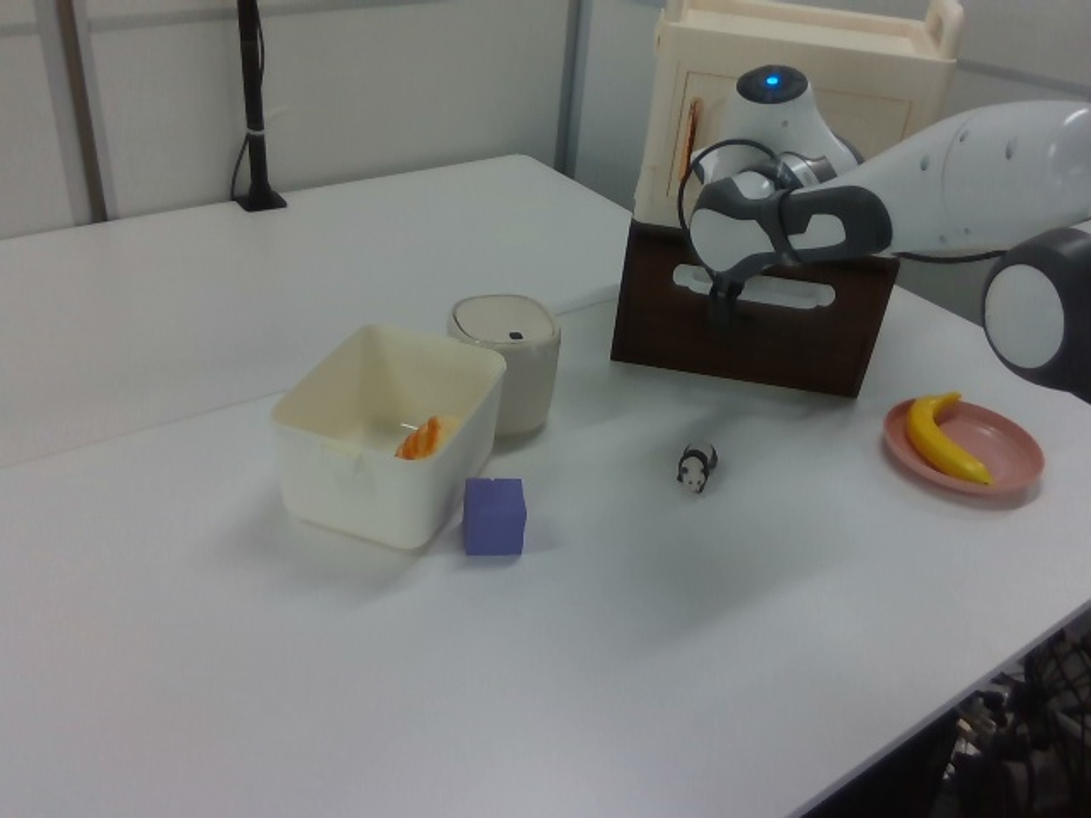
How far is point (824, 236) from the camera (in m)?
0.875
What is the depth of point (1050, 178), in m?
0.696
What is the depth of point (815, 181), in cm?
98.7
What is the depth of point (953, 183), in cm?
76.7
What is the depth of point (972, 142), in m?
0.754
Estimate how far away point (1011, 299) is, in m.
0.662
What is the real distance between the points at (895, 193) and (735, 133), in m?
0.259
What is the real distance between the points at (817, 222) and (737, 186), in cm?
13.0
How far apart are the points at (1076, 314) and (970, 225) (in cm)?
16.1
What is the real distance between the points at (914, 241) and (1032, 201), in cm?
12.3
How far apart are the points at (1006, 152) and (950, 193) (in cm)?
5.6
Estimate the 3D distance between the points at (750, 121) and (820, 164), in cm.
8.1
